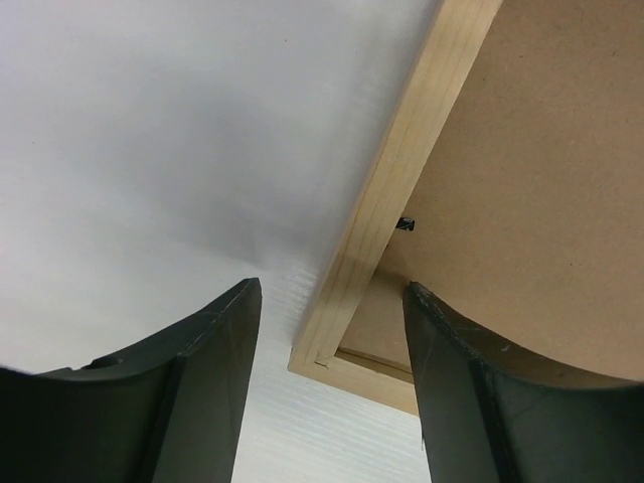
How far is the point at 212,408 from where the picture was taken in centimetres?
9.3

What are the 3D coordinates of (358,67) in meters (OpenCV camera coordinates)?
(0.010, -0.056, 0.125)

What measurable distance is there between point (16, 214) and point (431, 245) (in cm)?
16.4

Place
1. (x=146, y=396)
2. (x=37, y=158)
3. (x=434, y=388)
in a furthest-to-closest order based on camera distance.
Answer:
(x=37, y=158), (x=434, y=388), (x=146, y=396)

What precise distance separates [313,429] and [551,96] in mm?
169

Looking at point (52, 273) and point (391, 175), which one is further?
point (52, 273)

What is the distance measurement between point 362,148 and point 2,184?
0.140 meters

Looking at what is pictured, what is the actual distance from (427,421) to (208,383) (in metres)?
0.062

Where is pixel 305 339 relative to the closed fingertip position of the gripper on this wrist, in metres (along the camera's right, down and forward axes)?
(-0.010, 0.020, 0.009)

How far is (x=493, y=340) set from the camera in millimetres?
90

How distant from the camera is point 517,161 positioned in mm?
130

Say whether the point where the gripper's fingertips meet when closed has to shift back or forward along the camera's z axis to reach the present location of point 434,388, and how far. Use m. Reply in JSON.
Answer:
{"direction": "back", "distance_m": 0.046}

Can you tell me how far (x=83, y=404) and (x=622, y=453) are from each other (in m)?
0.062

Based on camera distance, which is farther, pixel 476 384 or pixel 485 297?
pixel 485 297

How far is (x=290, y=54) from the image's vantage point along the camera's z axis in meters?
0.126

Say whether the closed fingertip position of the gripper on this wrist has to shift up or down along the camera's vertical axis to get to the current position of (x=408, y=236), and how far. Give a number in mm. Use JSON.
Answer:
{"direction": "up", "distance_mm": 21}

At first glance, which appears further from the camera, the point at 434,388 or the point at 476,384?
the point at 434,388

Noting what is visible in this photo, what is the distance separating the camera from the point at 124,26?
127 mm

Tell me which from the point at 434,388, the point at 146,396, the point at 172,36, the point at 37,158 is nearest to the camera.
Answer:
the point at 146,396

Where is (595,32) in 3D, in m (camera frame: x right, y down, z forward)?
(0.079, -0.061, 0.114)

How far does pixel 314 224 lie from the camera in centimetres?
14.7

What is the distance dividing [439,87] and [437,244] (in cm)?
5.4

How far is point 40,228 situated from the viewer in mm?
158

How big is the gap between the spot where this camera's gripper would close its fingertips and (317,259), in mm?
14

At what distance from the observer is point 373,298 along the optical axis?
15.5 centimetres

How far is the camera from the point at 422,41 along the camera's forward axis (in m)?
0.120

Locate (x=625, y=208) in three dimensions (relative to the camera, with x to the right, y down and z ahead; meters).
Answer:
(0.102, -0.011, 0.133)
